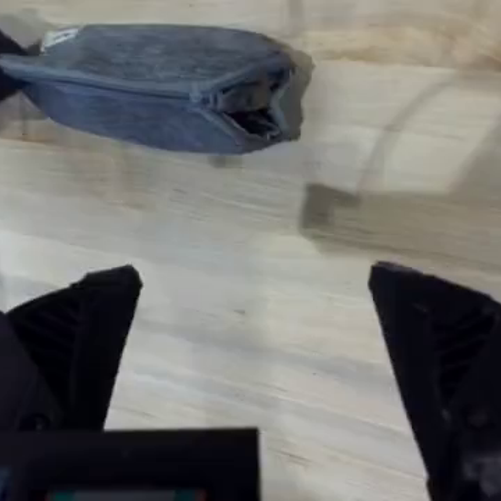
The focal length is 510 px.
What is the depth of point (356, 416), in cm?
42.5
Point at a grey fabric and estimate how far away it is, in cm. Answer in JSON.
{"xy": [159, 85], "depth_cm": 33.4}
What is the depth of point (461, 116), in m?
0.35
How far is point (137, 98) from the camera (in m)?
0.34
